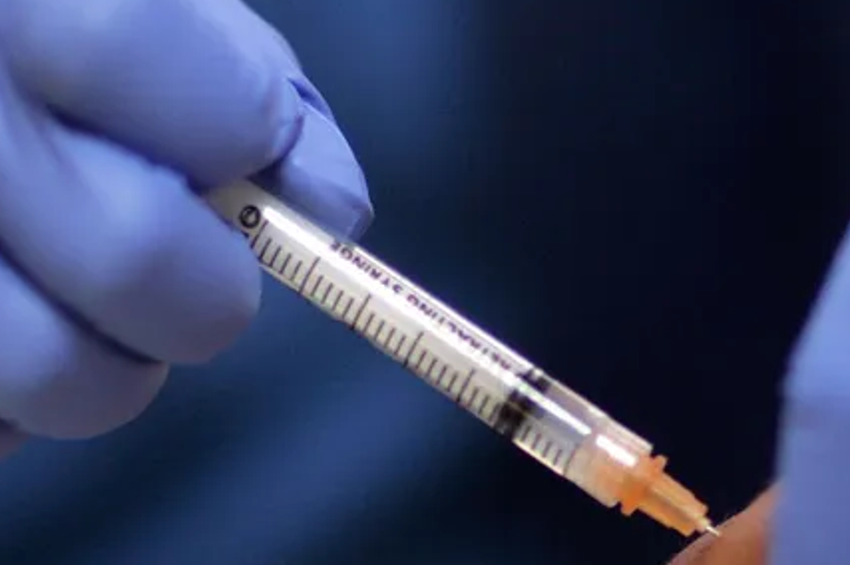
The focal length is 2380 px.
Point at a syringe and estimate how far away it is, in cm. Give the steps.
Pixel: (460, 361)
Edge pixels: (213, 193), (715, 528)
Apparent size = √((715 − 213)² + (528 − 193)²) = 604 px
Actual size ≈ 7.6 cm
Distance from the camera = focal length × actual size ÷ apparent size = 2380 × 7.6 ÷ 604 = 29.9 cm
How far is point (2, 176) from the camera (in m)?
0.299
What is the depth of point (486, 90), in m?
0.416
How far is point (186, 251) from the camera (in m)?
0.298
